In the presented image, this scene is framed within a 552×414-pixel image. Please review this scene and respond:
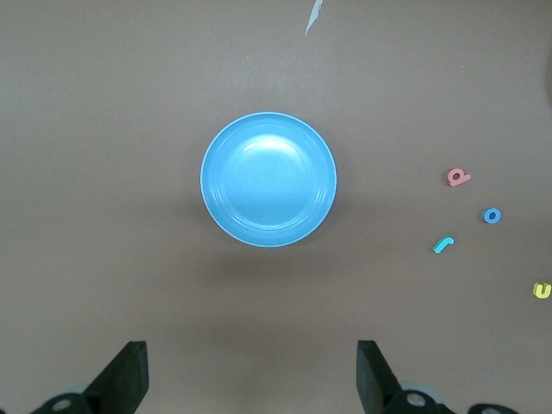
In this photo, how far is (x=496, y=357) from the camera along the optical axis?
0.602 metres

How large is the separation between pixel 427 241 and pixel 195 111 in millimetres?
412

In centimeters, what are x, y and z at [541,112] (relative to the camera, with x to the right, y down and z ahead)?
(39.3, -14.0, 52.6)

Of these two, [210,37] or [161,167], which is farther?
[161,167]

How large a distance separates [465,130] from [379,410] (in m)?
0.516

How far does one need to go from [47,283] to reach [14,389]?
21.5cm

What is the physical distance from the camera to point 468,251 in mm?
566

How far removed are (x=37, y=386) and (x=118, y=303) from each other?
0.224 m

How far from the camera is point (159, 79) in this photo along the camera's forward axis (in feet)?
1.699

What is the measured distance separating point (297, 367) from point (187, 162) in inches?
15.33

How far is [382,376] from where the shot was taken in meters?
0.118

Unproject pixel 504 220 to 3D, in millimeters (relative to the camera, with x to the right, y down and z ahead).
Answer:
(361, 22, 557)

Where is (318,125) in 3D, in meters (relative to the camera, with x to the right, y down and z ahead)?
(0.062, -0.121, 0.530)

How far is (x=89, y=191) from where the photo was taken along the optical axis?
54.8 centimetres

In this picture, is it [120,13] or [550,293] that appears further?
[550,293]

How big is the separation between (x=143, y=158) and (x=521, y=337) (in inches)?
27.01

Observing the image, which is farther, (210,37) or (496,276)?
(496,276)

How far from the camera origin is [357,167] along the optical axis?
54.2 centimetres

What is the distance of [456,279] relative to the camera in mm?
575

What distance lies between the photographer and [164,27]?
0.505m

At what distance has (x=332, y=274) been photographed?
0.573 m
